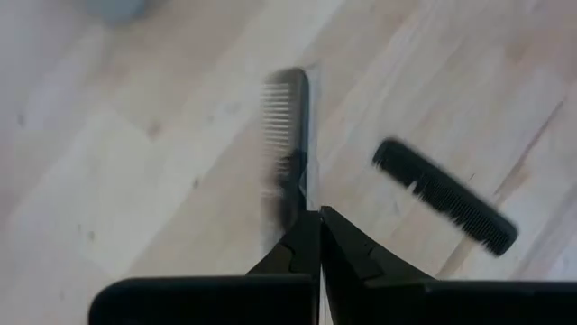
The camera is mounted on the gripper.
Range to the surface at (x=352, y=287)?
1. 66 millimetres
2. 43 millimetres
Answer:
1
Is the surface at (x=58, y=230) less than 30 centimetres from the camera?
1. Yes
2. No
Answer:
1
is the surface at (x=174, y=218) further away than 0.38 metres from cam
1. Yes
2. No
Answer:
2
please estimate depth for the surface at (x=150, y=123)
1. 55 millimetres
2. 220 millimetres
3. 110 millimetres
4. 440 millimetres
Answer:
2
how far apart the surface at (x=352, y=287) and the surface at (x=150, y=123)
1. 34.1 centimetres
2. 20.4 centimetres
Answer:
2
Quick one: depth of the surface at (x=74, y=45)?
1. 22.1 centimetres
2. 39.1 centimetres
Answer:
1
